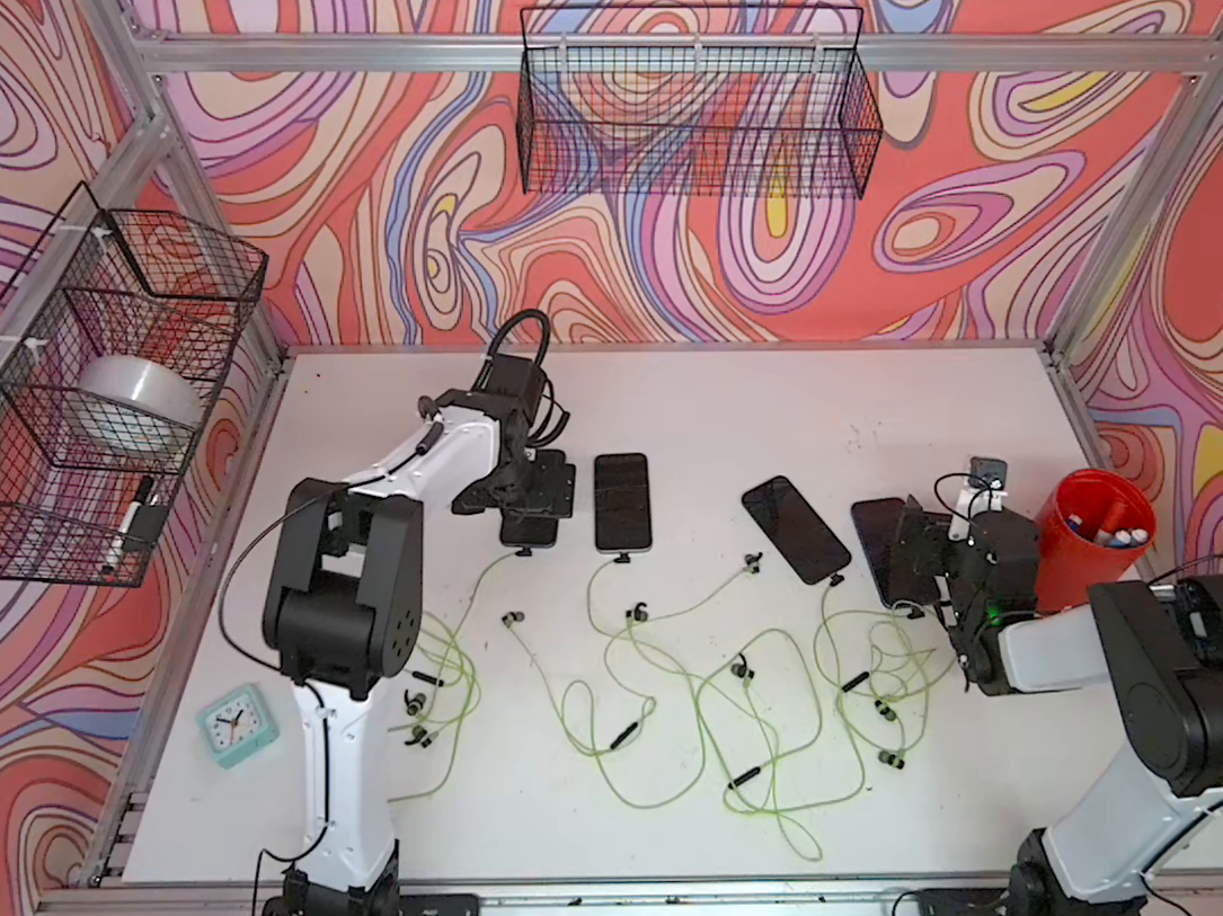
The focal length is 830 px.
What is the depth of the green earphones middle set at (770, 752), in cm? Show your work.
Real size: about 12.1 cm
Edge pixels: (716, 767), (825, 737)
Apparent size = sqrt((825 - 716)^2 + (767 - 737)^2) = 113 px
Depth = focal length * real size / apparent size = 830 * 12.1 / 113 = 88.9 cm
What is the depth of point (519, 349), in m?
1.270
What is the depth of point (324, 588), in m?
0.573
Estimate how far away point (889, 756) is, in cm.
85.0
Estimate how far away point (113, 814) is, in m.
0.869
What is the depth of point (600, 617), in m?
0.946
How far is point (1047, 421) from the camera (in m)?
1.153
